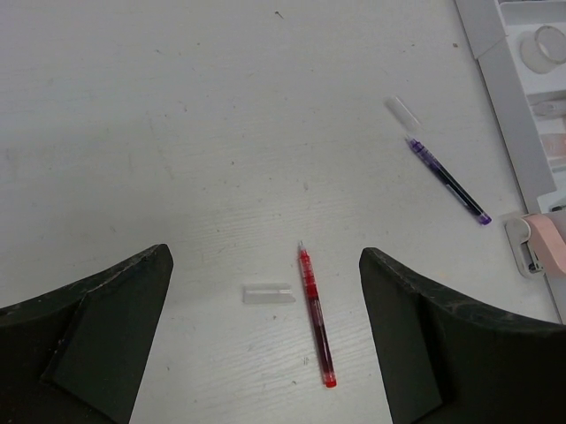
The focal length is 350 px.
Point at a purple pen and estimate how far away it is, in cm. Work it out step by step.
Position in the image: (417, 147)
Opposite edges: (408, 137), (487, 223)
Span in the image = sqrt((487 - 408)^2 + (223 - 137)^2) = 117 px
True span: about 12.0 cm
Distance from the camera = focal length * true span / span in the image = 350 * 12.0 / 117 = 35.9 cm
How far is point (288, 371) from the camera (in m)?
0.288
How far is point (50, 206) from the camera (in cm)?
26.9
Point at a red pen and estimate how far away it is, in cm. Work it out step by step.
Position in the image: (329, 379)
Opposite edges: (301, 242), (331, 386)
Span in the image = sqrt((331 - 301)^2 + (386 - 242)^2) = 147 px
True span: about 12.3 cm
Distance from the camera = focal length * true span / span in the image = 350 * 12.3 / 147 = 29.3 cm
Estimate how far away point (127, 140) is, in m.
0.291
